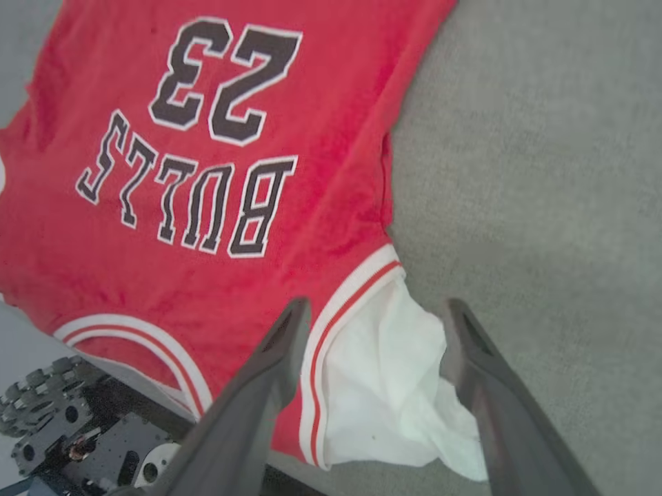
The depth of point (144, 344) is 0.242 m.
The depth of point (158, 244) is 0.240 m.
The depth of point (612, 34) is 0.179 m.
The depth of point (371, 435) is 0.190 m.
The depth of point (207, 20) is 0.249 m.
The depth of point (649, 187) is 0.163 m.
